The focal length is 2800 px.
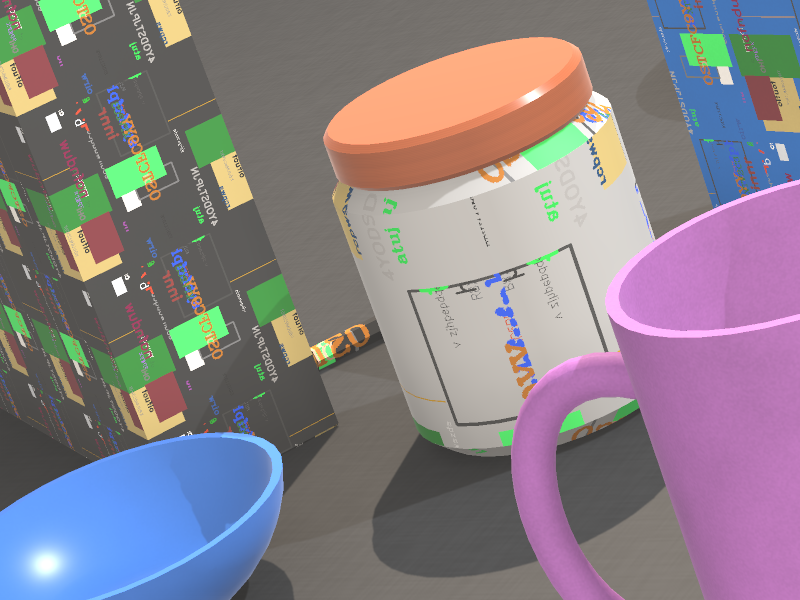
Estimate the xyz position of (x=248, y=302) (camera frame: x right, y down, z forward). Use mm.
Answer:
(-47, 1, 878)

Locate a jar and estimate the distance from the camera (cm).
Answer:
[488, 231], 79.7 cm

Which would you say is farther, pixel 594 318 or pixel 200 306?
pixel 200 306

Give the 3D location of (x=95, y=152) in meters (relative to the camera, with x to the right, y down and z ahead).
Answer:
(-0.092, -0.045, 0.847)

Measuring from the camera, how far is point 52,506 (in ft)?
2.771

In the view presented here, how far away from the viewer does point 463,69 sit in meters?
0.844

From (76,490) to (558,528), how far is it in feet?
0.843

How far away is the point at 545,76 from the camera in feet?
2.647

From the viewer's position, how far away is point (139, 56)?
849 mm

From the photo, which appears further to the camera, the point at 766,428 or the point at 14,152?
the point at 14,152

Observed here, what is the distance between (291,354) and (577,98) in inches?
5.44

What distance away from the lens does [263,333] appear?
882 millimetres

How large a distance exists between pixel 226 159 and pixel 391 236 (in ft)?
0.270

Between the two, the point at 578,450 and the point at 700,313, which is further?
the point at 578,450

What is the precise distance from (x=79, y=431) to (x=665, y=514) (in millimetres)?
255

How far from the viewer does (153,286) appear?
33.96 inches

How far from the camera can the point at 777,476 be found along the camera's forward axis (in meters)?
0.568

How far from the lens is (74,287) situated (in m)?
0.864
